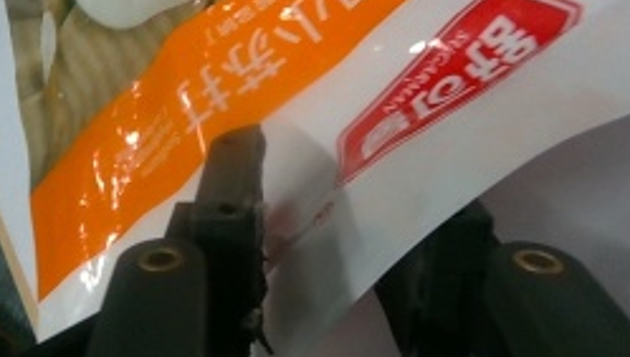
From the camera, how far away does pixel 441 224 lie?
3.09 inches

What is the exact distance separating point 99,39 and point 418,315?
132 mm

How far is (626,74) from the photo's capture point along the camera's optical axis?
9.1cm

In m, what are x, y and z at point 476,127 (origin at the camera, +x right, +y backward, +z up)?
(0.028, -0.098, 0.009)

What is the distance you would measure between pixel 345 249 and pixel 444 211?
1.7 cm

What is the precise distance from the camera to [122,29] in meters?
0.160

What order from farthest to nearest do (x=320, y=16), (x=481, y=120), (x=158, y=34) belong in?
(x=158, y=34)
(x=320, y=16)
(x=481, y=120)

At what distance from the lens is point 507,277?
0.232 ft

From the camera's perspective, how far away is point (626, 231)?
0.319ft

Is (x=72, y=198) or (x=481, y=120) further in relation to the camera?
(x=72, y=198)

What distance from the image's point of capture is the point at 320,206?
0.091 m

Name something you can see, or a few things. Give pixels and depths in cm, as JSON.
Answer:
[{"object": "packet", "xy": [335, 36], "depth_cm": 12.2}]

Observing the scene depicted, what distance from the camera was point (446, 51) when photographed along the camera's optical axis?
0.340 ft

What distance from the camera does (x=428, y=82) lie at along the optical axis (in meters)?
0.105

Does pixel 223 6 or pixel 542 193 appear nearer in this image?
pixel 542 193

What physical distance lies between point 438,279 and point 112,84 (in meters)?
0.122

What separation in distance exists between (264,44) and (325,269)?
0.065 metres

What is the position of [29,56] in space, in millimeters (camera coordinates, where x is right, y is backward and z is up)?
(-107, -194, 45)
